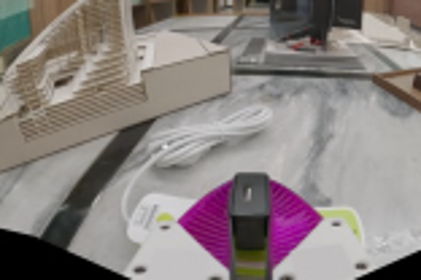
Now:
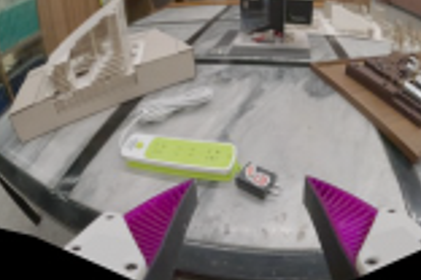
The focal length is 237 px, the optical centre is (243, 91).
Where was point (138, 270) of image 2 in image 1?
on the gripper
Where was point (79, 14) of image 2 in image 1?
hidden
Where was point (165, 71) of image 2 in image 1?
[190, 81]
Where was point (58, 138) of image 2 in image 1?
[27, 179]
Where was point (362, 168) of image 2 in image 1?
out of view
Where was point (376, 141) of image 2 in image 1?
out of view
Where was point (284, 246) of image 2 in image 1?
out of view
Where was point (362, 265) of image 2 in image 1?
out of view
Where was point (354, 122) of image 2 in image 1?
out of view
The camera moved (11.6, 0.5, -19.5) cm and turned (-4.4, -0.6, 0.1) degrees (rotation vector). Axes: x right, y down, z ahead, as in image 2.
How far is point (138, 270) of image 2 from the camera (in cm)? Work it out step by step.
Same point in image 1: it moves with the camera, so can't triangulate
Depth ≈ 5.9 cm
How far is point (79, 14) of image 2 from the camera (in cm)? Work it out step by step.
Same point in image 1: hidden, so can't triangulate
Depth ≈ 166.4 cm
